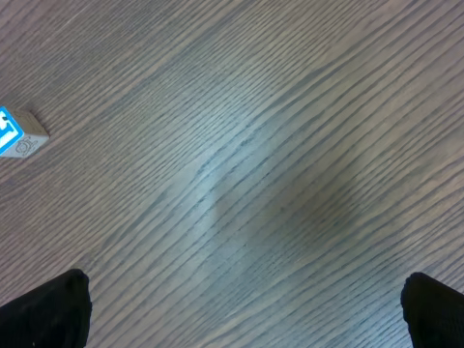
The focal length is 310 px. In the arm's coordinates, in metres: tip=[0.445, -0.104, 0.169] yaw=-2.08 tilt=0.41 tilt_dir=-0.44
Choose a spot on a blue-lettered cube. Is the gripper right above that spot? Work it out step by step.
Blue-lettered cube: pixel (12, 131)
Going straight down, the gripper lands at: (259, 209)
Gap right in the image ≈ -0.199 m
Gap up in the image ≈ 0.063 m
Image right, in the arm's axes = (cos(yaw), sin(yaw)) = (cos(-2.08), sin(-2.08)) = (-0.487, -0.873)
Image up, in the arm's axes = (-sin(yaw), cos(yaw)) = (0.873, -0.487)
Move = gap right × image right + gap up × image up = -0.199 × (-0.487, -0.873) + 0.063 × (0.873, -0.487) = (0.152, 0.143) m
New position = tip + move = (0.445, -0.104) + (0.152, 0.143) = (0.597, 0.039) m
Length of the move = √(0.152² + 0.143²) = 0.209 m
Lined up (within 0.02 m)? 0.209 ≥ 0.02, so no
